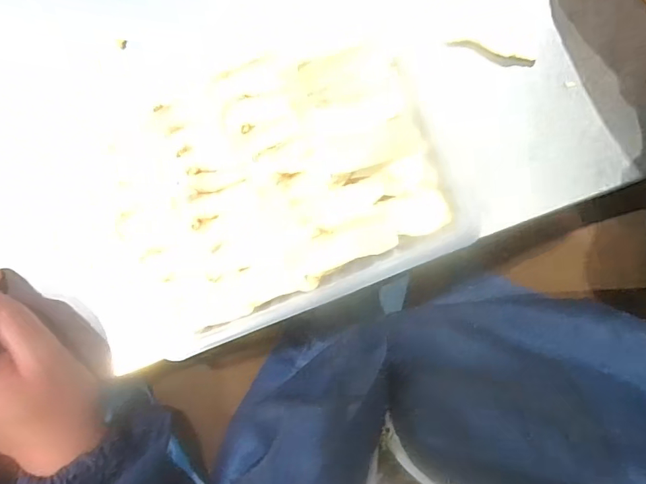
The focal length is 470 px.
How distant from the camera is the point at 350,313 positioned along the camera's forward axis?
15.35 inches

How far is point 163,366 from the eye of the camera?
13.91 inches

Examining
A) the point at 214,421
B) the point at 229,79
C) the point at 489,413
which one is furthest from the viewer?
the point at 214,421

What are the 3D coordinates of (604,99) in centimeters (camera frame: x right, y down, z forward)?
(16.3, -8.3, 26.7)

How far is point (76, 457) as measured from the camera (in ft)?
0.991

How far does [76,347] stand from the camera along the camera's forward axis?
313 mm

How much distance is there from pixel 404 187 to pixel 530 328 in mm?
104

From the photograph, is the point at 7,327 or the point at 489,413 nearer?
the point at 489,413

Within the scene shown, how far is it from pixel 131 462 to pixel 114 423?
2.9 cm

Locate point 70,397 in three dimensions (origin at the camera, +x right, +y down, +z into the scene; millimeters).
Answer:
(-162, 100, 304)

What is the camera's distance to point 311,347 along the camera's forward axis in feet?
1.289

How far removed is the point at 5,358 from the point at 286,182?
0.661 ft

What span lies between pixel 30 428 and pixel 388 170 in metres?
0.264

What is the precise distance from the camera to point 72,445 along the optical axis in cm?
30.3

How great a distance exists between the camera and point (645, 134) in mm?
261

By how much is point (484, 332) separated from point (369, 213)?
0.092 meters

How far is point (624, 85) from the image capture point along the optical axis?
0.261m

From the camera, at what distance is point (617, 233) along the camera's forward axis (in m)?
0.339

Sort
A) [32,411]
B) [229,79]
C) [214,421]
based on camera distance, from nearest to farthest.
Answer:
[229,79] → [32,411] → [214,421]

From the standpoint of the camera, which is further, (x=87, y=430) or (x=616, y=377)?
(x=87, y=430)

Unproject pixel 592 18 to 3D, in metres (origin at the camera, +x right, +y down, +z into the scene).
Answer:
(0.151, -0.125, 0.257)

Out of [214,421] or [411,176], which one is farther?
[214,421]

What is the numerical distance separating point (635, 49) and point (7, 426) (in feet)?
1.375
